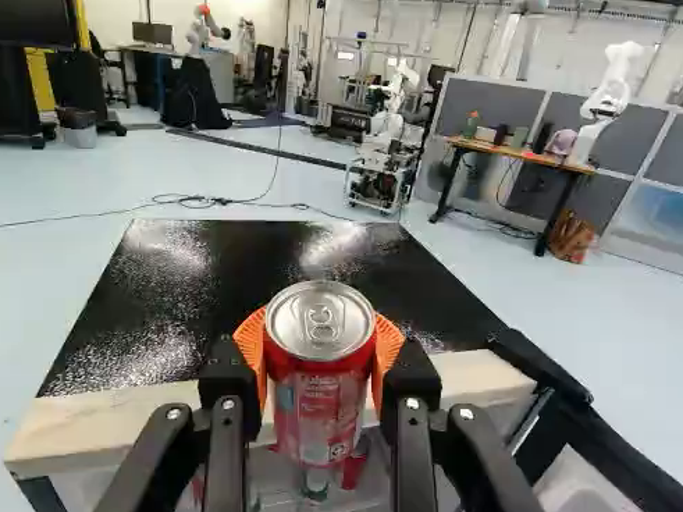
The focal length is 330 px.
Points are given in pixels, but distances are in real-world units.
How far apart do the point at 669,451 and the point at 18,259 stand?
3013 mm

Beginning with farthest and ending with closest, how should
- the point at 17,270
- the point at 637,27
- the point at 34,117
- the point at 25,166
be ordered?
the point at 637,27
the point at 34,117
the point at 25,166
the point at 17,270

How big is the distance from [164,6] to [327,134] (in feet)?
12.032

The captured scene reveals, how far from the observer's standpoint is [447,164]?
343.4 cm

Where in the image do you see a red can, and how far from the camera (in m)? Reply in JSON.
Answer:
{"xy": [317, 401], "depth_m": 0.167}

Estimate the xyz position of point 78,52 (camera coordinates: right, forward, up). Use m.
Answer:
(-2.703, 3.302, 2.099)

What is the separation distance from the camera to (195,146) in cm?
414.7

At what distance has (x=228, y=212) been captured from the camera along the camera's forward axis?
100.07 inches

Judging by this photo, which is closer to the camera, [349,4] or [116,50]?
[116,50]

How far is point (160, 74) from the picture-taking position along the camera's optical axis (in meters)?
5.502

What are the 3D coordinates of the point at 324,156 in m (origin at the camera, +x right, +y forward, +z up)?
(-0.237, 4.735, 1.390)

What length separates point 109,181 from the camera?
2708 mm

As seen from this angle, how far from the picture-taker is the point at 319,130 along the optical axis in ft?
20.618

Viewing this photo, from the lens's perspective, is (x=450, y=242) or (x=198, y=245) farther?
(x=450, y=242)

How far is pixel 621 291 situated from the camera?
2474 mm

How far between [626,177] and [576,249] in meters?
0.772

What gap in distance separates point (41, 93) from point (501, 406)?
17.493 ft

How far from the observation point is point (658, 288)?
2.627 meters
